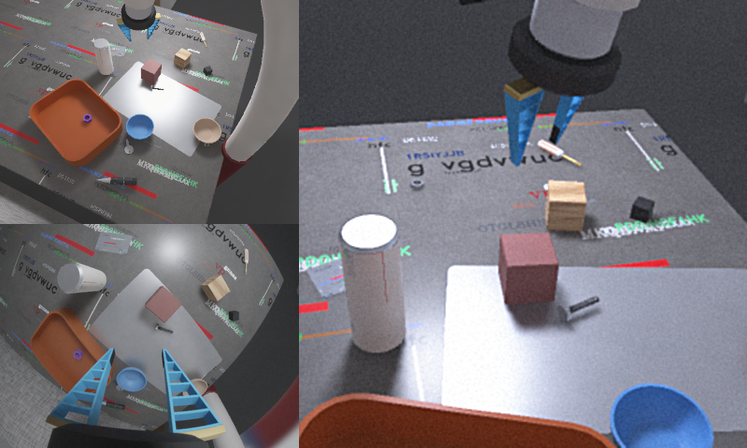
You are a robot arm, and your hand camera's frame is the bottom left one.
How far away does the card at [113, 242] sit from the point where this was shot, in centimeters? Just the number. 25.1
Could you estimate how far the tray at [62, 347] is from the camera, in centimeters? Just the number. 34.2
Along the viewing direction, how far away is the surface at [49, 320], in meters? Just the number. 0.291
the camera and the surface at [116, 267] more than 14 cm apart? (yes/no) Yes.
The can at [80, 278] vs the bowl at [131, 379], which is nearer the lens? can
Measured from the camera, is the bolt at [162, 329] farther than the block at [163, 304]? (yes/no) Yes.
